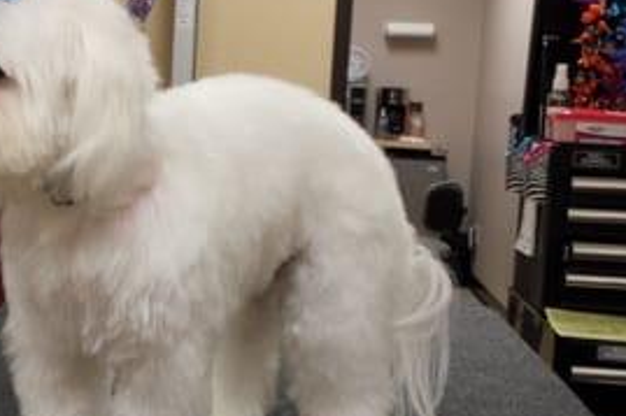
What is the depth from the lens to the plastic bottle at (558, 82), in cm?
287.7
